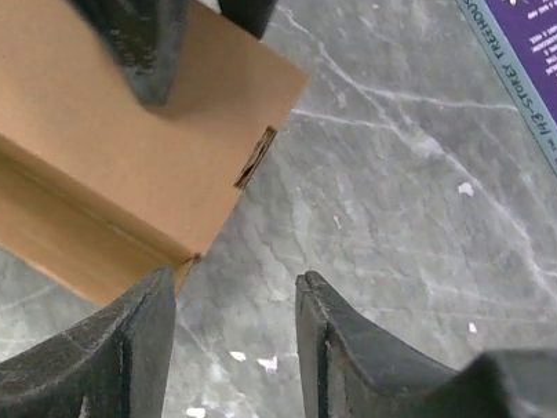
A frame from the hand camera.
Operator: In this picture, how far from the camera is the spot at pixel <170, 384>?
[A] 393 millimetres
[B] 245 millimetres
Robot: [B]
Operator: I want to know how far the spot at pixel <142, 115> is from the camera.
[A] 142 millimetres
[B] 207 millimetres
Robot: [B]
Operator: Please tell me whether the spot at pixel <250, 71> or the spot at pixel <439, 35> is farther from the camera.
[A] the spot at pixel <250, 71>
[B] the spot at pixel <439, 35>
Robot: [B]
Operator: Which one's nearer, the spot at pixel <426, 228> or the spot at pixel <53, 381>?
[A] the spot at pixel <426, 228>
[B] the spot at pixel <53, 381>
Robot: [B]
